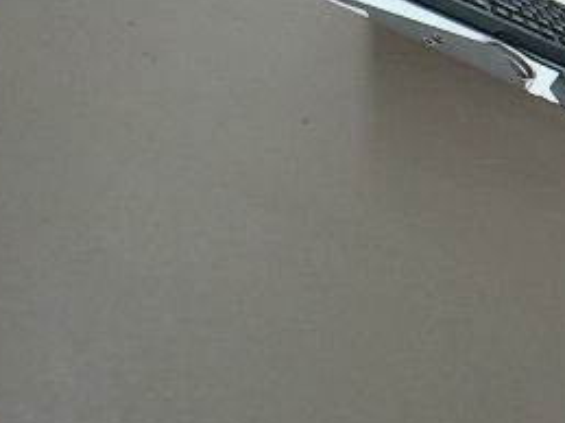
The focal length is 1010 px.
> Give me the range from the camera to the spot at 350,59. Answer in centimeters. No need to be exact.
Roughly 58 centimeters
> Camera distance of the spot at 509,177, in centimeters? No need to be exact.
Roughly 55 centimeters
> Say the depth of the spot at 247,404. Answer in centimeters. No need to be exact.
Roughly 35 centimeters
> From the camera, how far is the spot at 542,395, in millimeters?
Roughly 420 millimeters
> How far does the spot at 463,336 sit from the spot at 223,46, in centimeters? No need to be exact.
Roughly 20 centimeters
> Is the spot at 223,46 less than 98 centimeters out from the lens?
Yes
